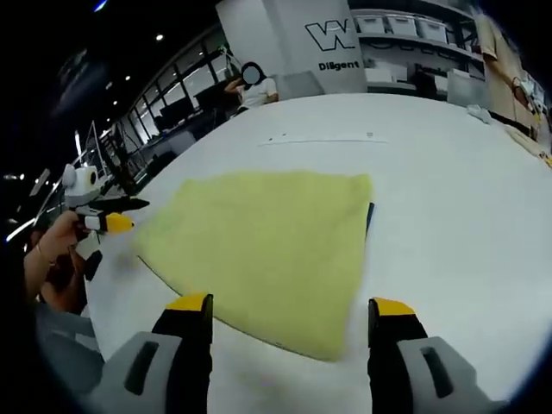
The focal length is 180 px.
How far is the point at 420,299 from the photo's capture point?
0.105 metres

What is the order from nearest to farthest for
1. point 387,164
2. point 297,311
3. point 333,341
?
point 333,341 < point 297,311 < point 387,164

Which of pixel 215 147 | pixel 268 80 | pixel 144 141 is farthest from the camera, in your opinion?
pixel 144 141

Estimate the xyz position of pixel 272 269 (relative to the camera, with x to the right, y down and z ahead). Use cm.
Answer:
(-1.2, 5.0, 16.3)

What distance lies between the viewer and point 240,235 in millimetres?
205

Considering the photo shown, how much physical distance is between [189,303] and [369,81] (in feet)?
6.647

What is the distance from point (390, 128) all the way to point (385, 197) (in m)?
0.249

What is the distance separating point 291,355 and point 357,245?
0.350ft

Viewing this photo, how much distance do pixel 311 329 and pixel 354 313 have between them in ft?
0.116

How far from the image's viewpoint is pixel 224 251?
194 mm

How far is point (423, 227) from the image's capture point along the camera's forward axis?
0.490 feet

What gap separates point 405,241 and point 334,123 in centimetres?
35.9

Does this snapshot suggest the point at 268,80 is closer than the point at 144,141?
Yes

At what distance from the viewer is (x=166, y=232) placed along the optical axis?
254 mm

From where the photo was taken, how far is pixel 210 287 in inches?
6.54

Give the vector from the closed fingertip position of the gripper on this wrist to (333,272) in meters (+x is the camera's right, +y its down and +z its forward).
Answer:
(0.027, -0.009, 0.012)

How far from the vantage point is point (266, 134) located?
0.458 m

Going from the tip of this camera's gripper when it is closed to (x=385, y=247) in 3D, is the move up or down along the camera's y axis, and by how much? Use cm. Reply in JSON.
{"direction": "up", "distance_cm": 2.5}

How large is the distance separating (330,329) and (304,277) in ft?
0.163

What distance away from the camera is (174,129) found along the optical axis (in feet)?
6.401

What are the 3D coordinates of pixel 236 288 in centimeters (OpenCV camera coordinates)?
(-4.7, 7.0, 15.9)

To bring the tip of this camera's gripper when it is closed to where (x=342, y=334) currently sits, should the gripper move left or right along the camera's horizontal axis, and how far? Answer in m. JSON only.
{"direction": "right", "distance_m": 0.030}

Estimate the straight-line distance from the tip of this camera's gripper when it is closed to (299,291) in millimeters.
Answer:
15

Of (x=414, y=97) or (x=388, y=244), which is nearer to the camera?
(x=388, y=244)

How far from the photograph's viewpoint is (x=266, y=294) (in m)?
0.147

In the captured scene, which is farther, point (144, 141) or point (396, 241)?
point (144, 141)

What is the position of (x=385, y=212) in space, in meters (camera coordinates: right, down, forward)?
(0.109, -0.003, 0.178)
